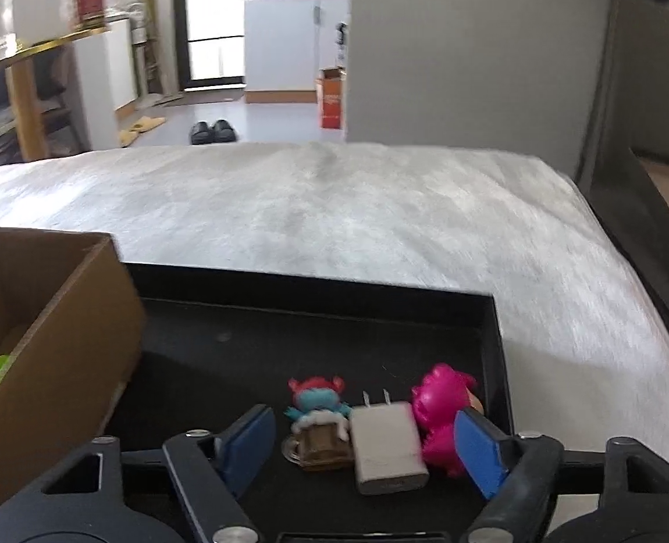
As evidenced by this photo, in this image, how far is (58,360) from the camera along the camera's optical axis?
0.184 metres

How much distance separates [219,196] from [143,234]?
0.109 m

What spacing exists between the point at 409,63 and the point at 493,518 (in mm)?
1507

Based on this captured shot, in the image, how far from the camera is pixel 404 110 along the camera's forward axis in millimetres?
1445

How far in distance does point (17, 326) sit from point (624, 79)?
852mm

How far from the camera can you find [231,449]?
9.3 centimetres

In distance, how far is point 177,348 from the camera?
29.0cm

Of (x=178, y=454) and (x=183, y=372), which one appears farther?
(x=183, y=372)

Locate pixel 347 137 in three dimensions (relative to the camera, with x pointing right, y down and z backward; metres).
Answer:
(0.041, -0.490, -1.532)

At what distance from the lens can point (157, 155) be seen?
648 millimetres

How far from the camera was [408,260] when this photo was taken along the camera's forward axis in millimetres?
384

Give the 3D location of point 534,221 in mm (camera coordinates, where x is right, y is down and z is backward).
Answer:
(215, -58, -433)

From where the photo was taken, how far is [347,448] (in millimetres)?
213

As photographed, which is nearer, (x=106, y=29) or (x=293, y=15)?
(x=106, y=29)

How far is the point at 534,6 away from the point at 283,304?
141.5cm

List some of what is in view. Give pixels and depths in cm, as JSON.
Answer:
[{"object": "white charger plug", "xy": [388, 447], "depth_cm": 20.8}]

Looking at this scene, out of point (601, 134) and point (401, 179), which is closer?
point (401, 179)

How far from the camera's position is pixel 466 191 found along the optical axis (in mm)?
495
